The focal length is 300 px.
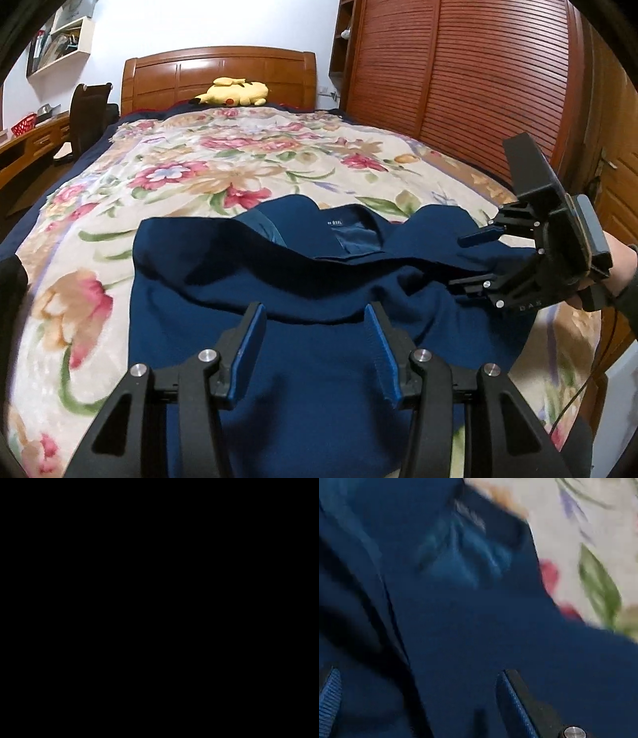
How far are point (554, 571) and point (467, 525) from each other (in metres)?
0.097

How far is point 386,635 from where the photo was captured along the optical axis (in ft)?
0.419

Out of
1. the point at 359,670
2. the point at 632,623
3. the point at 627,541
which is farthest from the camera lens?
the point at 627,541

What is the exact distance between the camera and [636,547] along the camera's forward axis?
0.384 metres

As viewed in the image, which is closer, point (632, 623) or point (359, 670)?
point (359, 670)

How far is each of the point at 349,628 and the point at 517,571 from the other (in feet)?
0.460

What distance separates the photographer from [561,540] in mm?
315

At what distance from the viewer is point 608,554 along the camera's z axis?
0.343 m

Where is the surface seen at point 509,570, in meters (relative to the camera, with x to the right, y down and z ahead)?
(0.024, -0.028, 0.230)

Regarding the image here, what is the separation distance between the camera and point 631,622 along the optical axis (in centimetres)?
29.7

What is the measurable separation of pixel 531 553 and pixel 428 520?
0.085m

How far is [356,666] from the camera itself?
0.413ft

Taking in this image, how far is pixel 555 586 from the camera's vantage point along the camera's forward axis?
0.276 m

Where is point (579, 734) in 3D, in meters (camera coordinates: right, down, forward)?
(0.030, 0.036, 0.079)

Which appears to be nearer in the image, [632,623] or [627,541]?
[632,623]

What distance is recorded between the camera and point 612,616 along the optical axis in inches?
11.39

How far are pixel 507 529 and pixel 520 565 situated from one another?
0.036 meters

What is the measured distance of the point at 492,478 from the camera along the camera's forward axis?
0.322 meters

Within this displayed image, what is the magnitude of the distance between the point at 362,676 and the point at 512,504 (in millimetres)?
250

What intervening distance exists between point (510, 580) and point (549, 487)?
0.203m

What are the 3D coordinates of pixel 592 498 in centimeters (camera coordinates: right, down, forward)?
(17.0, -15.2, 39.9)

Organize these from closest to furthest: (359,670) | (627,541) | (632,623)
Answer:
(359,670), (632,623), (627,541)
